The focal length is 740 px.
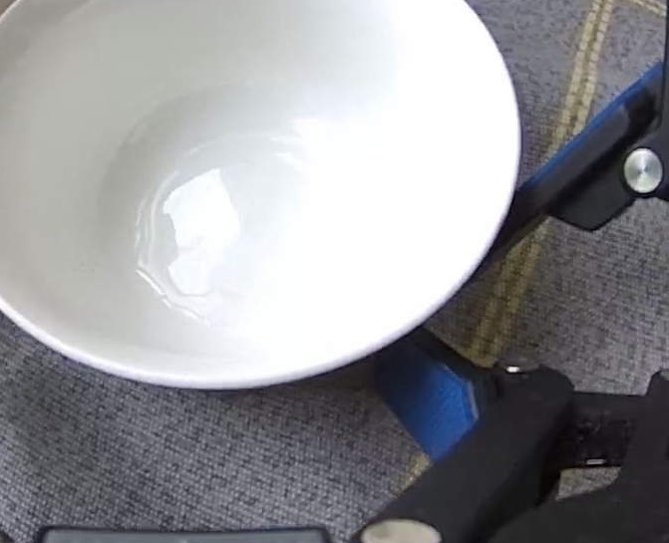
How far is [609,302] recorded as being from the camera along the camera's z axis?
0.206m

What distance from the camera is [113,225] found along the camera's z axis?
0.156 meters

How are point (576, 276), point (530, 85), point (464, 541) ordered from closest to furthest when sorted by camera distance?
point (464, 541) < point (576, 276) < point (530, 85)

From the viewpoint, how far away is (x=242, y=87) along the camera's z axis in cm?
16.7

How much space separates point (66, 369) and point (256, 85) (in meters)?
0.089

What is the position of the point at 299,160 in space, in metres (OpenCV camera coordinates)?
(-0.008, -0.025, 0.167)

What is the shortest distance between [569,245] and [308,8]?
0.106 meters

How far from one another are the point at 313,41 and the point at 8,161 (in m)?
0.072

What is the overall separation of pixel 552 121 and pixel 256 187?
112mm

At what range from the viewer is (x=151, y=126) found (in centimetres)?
16.4

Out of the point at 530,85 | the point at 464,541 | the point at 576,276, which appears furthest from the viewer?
the point at 530,85

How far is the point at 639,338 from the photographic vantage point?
7.93 inches

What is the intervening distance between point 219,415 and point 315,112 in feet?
0.261

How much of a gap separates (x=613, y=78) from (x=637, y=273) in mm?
73

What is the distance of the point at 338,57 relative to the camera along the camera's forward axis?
0.160 metres

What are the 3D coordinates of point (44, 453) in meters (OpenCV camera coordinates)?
(-0.072, 0.049, 0.178)

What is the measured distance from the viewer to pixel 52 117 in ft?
0.491

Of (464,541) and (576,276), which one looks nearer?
(464,541)

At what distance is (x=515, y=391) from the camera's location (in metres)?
0.103

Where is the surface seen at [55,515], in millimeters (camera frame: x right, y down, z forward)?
(-67, 64, 172)

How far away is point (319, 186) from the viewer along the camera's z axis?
16.3 cm
